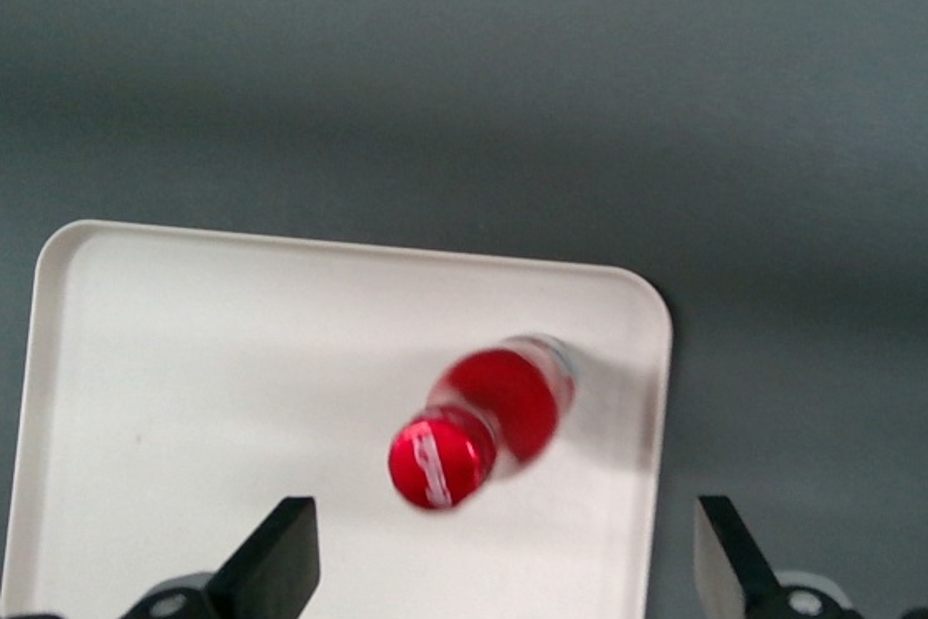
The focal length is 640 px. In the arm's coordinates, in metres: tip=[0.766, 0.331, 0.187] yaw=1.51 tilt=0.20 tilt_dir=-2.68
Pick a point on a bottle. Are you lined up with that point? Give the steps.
Bottle: pixel (496, 405)
Spot straight below the gripper: (539, 441)
Error right in the picture: about -0.012 m
Error up in the picture: about 0.016 m
Picture right, in the arm's axes = (cos(yaw), sin(yaw)) = (cos(1.51), sin(1.51)) = (0.061, 0.998)
Picture up, in the arm's axes = (-sin(yaw), cos(yaw)) = (-0.998, 0.061)
Move = error right * picture right + error up * picture up = -0.012 * (0.061, 0.998) + 0.016 * (-0.998, 0.061) = (-0.017, -0.011) m
Goal = tip + move = (0.766, 0.331) + (-0.017, -0.011) = (0.749, 0.320) m
Length of the move = sqrt((-0.017)^2 + (-0.011)^2) = 0.02025 m
Lined up (within 0.02 m)? 0.02025 >= 0.02, so no
